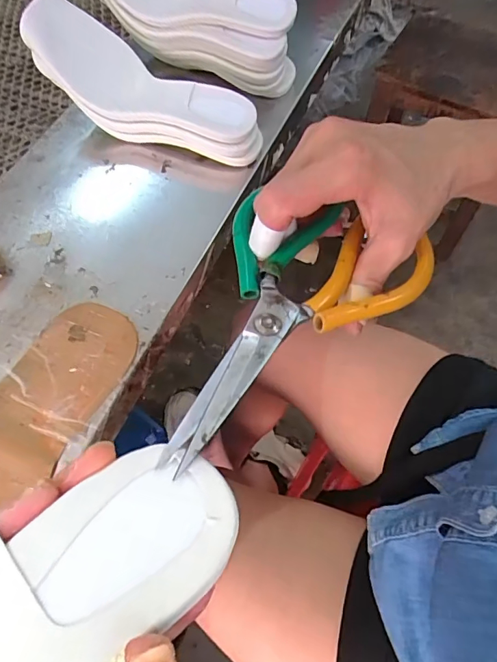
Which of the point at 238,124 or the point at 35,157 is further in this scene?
the point at 35,157

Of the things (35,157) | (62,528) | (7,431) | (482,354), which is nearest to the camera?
(62,528)

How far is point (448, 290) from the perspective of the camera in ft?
3.80

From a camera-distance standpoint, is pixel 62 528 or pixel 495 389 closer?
pixel 62 528

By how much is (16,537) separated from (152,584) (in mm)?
49

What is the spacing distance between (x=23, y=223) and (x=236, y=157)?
0.690 ft

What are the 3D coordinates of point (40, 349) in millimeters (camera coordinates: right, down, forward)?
(-167, 14, 359)

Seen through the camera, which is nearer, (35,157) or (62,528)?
(62,528)

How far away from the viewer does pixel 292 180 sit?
8.21 inches

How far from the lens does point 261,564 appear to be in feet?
1.38

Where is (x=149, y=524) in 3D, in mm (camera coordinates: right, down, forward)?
(-34, 66, 157)

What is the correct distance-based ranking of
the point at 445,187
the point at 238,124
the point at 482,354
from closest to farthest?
1. the point at 445,187
2. the point at 238,124
3. the point at 482,354

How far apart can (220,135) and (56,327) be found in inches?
8.79

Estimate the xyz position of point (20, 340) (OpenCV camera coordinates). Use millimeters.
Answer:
(-185, 7, 364)

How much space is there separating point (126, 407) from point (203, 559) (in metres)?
0.24

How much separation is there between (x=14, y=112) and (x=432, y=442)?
57.9 centimetres

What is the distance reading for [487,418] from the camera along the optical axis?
405mm

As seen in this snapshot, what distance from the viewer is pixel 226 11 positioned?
40.5 centimetres

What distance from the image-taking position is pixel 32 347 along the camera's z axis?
361 millimetres

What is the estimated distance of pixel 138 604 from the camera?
137mm

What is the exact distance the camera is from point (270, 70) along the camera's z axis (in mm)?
423

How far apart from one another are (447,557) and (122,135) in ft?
1.45

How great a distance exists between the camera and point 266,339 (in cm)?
20.1
